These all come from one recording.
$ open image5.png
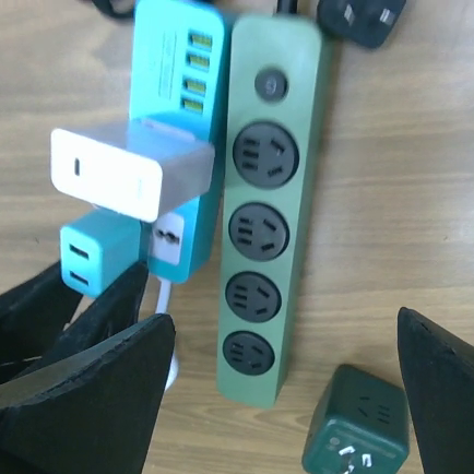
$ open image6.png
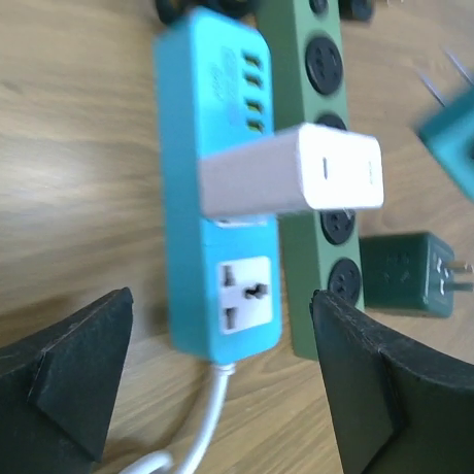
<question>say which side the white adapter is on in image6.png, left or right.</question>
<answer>Right.</answer>
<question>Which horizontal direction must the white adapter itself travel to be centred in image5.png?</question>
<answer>Right.</answer>
